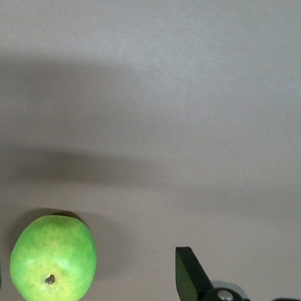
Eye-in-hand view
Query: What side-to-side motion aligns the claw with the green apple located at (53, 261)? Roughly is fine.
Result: 3 cm left
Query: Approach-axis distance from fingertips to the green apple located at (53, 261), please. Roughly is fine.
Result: about 8 cm
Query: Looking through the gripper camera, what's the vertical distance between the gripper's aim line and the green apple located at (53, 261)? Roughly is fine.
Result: 5 cm down
